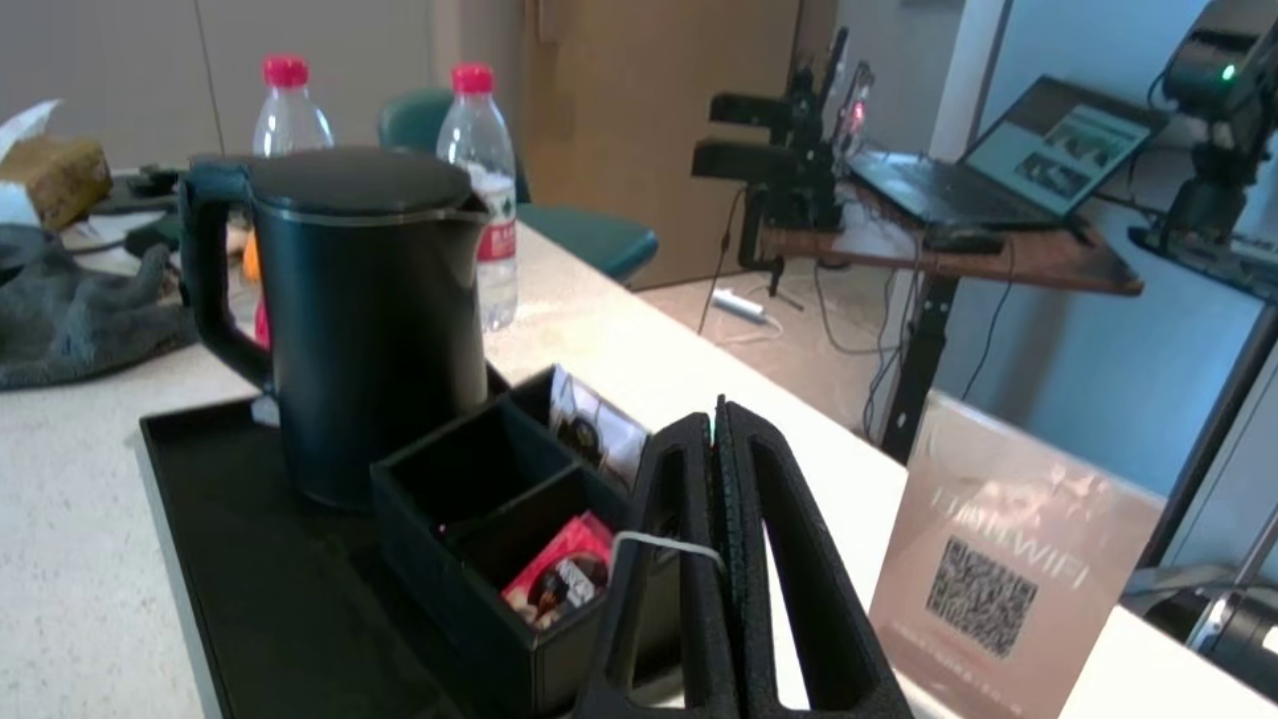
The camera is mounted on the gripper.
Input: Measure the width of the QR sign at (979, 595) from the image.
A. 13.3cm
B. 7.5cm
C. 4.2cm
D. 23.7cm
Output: C
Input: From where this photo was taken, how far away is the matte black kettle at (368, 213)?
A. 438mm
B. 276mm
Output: A
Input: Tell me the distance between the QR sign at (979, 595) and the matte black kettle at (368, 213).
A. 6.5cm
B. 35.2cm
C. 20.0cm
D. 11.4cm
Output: B
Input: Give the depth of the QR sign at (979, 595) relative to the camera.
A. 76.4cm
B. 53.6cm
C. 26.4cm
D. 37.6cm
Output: D
